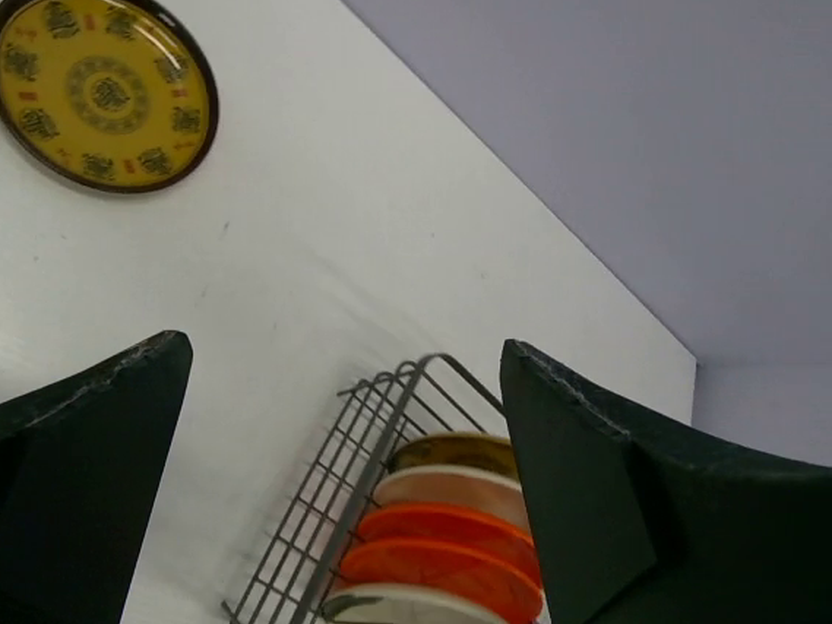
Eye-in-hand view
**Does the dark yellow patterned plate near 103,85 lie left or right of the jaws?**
left

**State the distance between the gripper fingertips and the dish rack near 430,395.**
approximately 41.9cm

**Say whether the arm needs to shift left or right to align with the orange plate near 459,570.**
right

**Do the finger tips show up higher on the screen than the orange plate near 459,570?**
yes

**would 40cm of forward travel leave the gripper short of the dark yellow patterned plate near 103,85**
no

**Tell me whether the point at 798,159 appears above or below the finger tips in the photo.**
above

